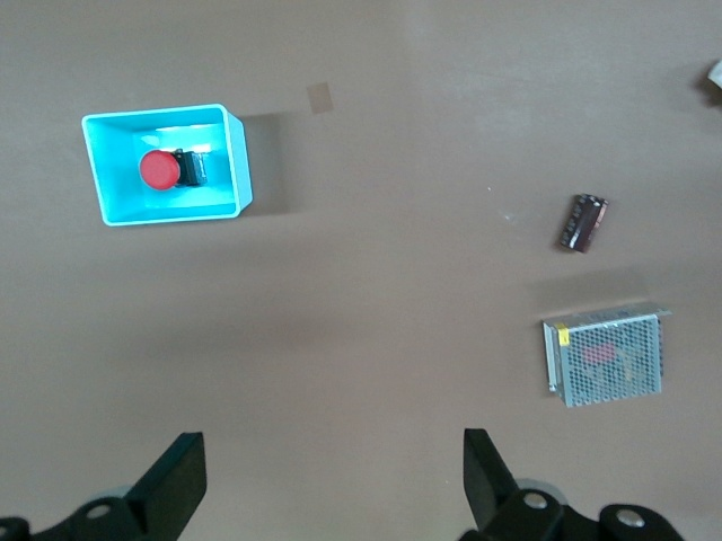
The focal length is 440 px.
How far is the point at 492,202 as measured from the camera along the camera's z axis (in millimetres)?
492

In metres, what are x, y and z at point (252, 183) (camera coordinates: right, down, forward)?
(-0.128, -0.105, 0.498)

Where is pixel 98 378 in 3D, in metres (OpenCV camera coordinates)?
(-0.347, 0.134, 0.566)

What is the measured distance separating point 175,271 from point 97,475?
32.6cm

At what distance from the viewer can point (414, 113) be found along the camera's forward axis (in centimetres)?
47.2

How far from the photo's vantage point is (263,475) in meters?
0.593

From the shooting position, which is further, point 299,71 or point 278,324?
point 278,324

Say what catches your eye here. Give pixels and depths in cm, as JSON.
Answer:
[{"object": "red button", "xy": [159, 170], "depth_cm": 42.0}, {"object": "cyan bin", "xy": [239, 170], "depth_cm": 45.2}]

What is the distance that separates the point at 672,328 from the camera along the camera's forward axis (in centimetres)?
52.0

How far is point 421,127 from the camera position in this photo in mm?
476

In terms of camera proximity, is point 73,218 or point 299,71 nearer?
point 299,71

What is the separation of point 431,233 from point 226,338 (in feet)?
0.929

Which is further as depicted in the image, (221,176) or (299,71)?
(221,176)

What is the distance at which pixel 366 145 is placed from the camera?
0.483 meters

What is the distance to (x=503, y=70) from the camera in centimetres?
45.8

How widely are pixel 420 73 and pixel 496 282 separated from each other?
0.248 metres

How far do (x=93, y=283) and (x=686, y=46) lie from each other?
0.714 metres

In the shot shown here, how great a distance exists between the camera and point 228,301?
1.749ft
